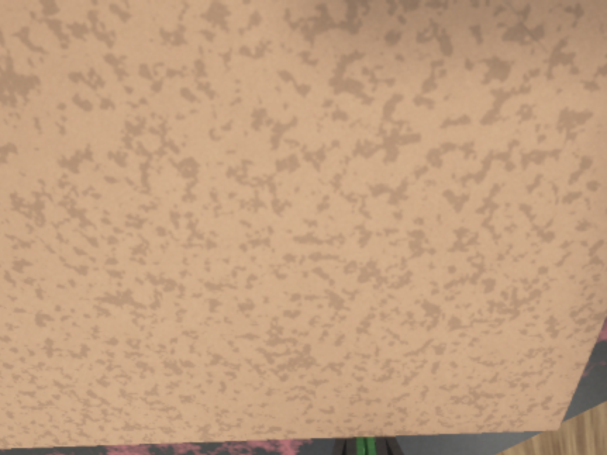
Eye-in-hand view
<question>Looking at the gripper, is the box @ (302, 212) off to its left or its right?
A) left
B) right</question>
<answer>A) left</answer>
